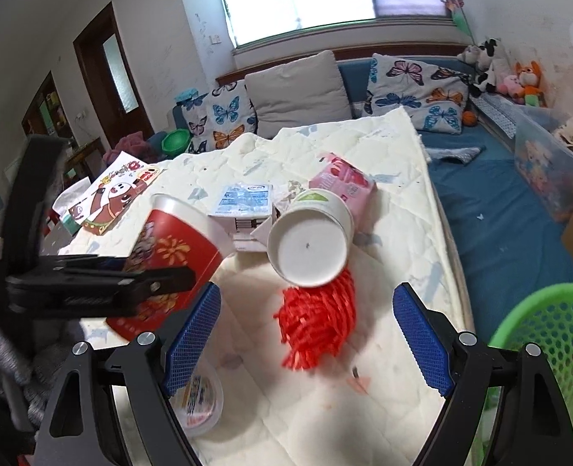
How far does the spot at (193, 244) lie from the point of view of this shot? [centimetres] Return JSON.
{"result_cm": 18.5}
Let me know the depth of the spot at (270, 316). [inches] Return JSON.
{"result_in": 9.0}
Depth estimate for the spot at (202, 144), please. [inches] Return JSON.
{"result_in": 63.9}
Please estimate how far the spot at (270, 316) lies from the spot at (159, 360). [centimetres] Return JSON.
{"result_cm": 16.3}
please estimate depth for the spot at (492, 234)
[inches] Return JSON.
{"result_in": 21.3}
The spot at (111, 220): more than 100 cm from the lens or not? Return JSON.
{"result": false}
